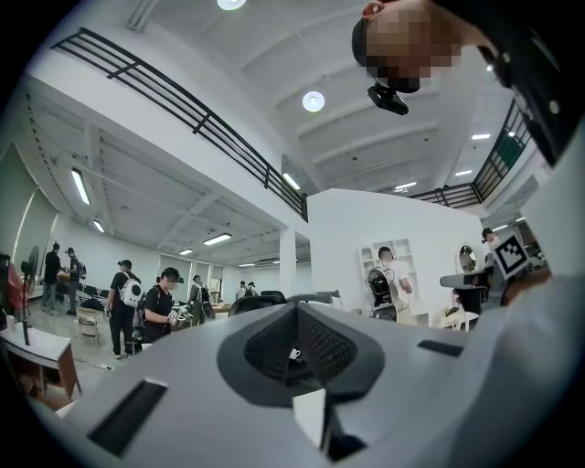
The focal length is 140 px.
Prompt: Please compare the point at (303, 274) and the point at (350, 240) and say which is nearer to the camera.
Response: the point at (350, 240)

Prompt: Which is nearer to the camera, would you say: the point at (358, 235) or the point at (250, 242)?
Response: the point at (358, 235)

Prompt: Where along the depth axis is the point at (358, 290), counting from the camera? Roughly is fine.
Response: 8ft

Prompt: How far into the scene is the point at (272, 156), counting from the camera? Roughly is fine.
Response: 11ft

